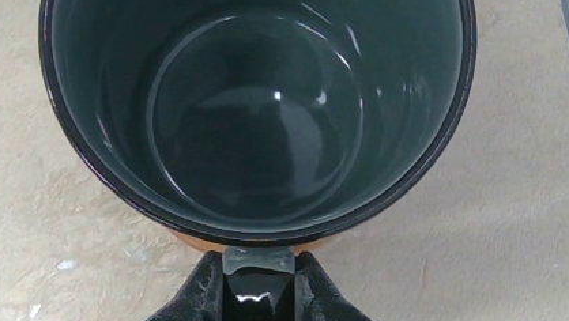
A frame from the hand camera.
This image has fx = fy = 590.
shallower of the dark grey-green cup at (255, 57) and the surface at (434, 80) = surface at (434, 80)
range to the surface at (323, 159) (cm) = 18
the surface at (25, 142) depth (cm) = 21
